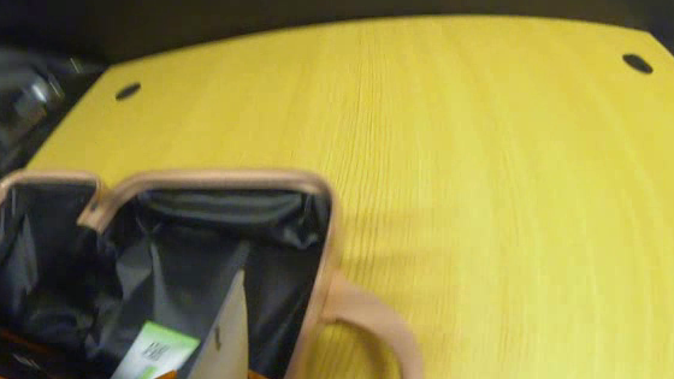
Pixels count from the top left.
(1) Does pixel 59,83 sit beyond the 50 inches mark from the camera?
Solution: no
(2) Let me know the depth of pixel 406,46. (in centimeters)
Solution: 54.5
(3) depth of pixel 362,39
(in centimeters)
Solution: 58.1
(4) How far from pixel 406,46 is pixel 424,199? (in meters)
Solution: 0.315
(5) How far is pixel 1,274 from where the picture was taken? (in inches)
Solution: 11.8
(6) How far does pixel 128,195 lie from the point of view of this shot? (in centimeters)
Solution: 31.8
